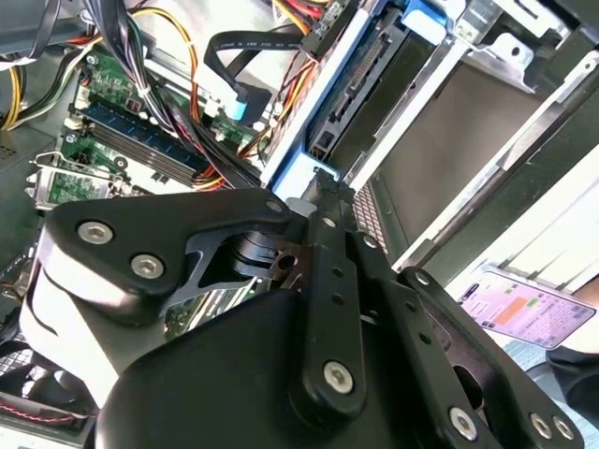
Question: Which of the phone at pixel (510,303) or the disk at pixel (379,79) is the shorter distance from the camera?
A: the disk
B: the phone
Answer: A

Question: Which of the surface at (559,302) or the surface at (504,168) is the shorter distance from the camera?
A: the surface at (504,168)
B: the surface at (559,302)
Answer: A

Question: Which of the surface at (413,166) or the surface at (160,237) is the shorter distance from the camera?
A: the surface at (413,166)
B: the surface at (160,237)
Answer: B

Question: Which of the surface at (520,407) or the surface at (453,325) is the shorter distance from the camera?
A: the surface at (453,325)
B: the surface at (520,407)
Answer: B

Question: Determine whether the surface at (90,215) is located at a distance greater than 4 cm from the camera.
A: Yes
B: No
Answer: A

